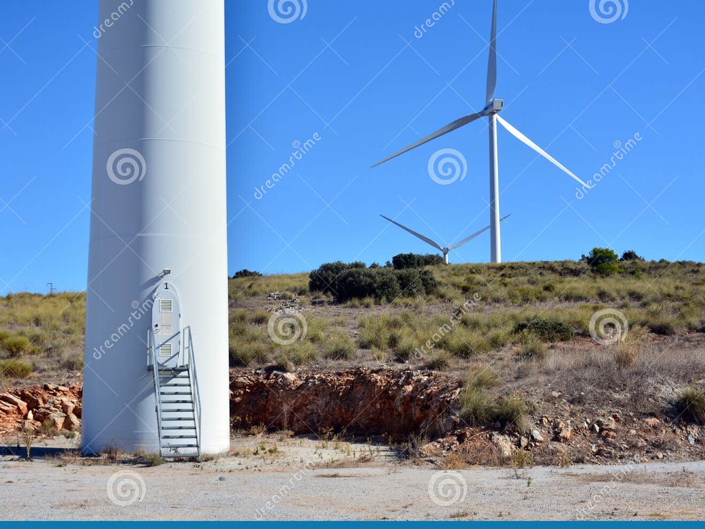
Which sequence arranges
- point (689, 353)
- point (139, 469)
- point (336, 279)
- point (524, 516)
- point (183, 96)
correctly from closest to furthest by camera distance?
1. point (524, 516)
2. point (139, 469)
3. point (183, 96)
4. point (689, 353)
5. point (336, 279)

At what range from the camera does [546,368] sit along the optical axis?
21459 mm

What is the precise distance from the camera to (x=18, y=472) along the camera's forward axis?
50.4 feet

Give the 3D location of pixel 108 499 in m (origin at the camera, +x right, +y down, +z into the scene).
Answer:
(-3.46, 3.33, 11.86)

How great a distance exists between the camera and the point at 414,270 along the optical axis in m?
40.8

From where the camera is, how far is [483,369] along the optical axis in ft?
71.2

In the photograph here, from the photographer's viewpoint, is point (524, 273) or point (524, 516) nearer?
point (524, 516)

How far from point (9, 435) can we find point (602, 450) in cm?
1487

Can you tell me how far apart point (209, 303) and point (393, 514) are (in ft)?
31.0

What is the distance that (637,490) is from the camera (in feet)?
40.8

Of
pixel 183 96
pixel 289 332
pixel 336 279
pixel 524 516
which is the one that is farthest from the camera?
pixel 336 279

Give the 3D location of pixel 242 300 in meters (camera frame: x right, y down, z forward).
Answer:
(-5.13, 1.69, 38.92)

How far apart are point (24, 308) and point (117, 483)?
2918 cm

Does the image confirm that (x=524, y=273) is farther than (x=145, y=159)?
Yes

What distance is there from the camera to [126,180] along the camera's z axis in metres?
18.4

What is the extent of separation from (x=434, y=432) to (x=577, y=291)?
19343mm

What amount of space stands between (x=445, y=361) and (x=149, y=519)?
15.3 meters

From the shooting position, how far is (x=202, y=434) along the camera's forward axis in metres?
18.5

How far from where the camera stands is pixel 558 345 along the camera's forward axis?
26524mm

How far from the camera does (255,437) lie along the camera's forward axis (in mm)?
23052

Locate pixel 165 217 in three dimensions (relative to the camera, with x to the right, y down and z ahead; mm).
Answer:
(-4128, -1044, 18370)

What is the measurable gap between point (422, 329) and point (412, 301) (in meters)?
6.83

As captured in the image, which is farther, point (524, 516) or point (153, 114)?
point (153, 114)
